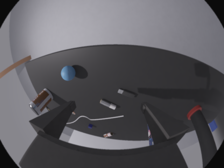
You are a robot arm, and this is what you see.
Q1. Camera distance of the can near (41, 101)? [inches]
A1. 8.7 inches

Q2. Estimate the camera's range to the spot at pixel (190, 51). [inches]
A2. 22.2 inches

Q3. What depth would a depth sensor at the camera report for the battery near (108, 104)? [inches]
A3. 9.0 inches

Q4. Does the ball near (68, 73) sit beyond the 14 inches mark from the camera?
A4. No

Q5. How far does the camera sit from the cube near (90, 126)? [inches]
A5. 13.5 inches

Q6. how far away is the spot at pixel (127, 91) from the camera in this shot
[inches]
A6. 7.8 inches

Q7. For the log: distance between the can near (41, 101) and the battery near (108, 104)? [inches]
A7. 11.1 inches

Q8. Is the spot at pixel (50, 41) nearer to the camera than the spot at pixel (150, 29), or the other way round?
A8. The spot at pixel (150, 29)

